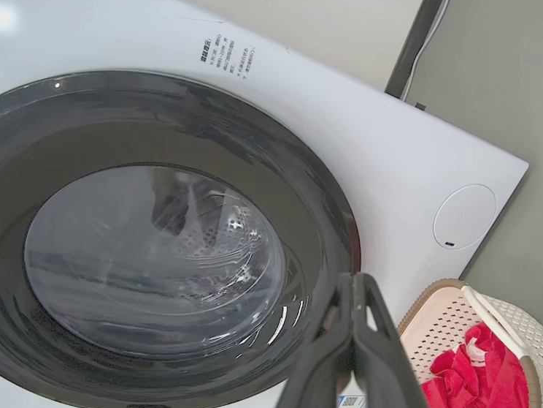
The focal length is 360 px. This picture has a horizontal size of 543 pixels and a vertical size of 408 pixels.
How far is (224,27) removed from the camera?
0.38 m

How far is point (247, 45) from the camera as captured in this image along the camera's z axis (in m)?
0.39

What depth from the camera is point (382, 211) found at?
1.550ft

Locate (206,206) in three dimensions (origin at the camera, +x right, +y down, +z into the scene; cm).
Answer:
(-7.4, 0.5, 45.5)

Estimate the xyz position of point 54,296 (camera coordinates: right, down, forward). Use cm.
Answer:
(-25.6, 11.3, 48.0)

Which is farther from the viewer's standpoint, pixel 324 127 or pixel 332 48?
pixel 332 48

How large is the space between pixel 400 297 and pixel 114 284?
0.40 meters

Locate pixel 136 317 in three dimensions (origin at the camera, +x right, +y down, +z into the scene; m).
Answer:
(-0.182, 0.157, 0.529)

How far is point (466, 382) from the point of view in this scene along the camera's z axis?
45.2cm

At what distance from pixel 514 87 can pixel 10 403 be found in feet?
2.98

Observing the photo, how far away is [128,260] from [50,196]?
0.12 meters

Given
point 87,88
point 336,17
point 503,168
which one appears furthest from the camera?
point 336,17

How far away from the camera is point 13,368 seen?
47.2 cm

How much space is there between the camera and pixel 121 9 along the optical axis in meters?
0.37

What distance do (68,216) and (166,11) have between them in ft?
0.76

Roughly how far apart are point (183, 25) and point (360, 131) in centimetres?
20.2

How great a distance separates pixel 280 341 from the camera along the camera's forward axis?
52.6 cm

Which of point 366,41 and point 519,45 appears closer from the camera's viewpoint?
point 519,45

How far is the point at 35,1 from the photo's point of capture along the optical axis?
0.37 m

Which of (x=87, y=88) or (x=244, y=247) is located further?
(x=244, y=247)

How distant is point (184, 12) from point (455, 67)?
1.971ft

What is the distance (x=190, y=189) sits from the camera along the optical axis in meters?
0.44

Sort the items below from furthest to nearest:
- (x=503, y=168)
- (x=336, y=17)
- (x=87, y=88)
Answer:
1. (x=336, y=17)
2. (x=503, y=168)
3. (x=87, y=88)
